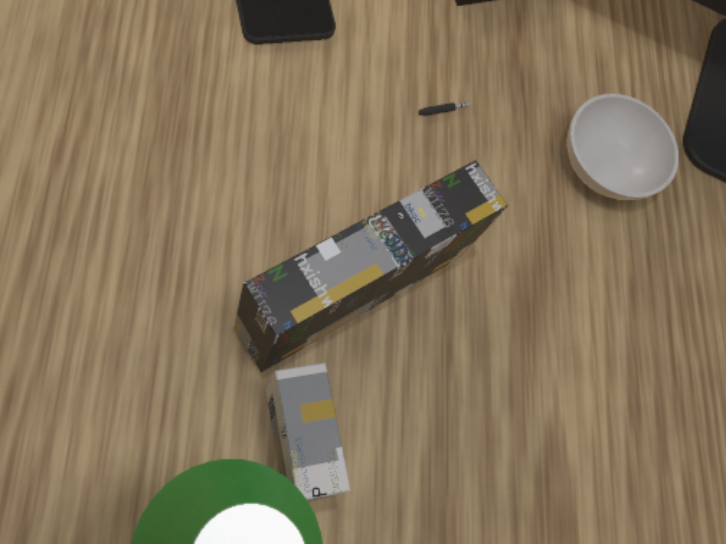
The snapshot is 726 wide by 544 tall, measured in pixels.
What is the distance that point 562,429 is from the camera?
550mm

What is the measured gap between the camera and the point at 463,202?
1.579 ft

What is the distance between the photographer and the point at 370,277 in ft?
1.483

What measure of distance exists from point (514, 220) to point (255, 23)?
253 mm

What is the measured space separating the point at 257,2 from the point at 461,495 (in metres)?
0.400

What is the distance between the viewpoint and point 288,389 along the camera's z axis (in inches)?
17.99

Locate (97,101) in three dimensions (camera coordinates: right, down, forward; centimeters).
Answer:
(-19.4, -12.5, 55.8)

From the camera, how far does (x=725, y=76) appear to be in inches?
26.63

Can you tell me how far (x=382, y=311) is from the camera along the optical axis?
1.808 ft

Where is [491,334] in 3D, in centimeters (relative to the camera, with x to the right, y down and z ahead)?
(9.3, 4.5, 56.3)

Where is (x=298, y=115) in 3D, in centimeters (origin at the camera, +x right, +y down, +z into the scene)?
(-4.9, -12.0, 58.9)

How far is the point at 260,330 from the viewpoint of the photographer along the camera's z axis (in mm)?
457

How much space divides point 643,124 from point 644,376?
20.3cm

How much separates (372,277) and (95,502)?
21.9cm

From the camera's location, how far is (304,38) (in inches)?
23.87

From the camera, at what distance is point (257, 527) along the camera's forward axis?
20.2 centimetres
